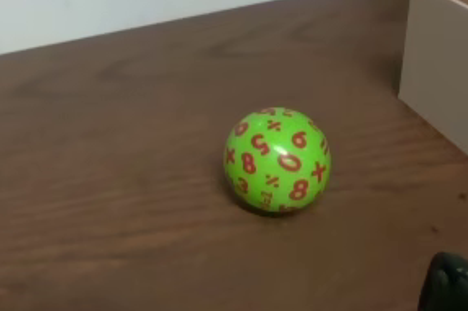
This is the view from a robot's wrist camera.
The green numbered ball at [278, 150] — how wide is it in reality?
[A] 0.6 in [B] 1.2 in [C] 2.5 in [D] 5.0 in
C
Find the distance between the green numbered ball at [278, 150] and the camera.
[A] 38.2 in [B] 21.6 in [C] 6.9 in [D] 12.2 in
D
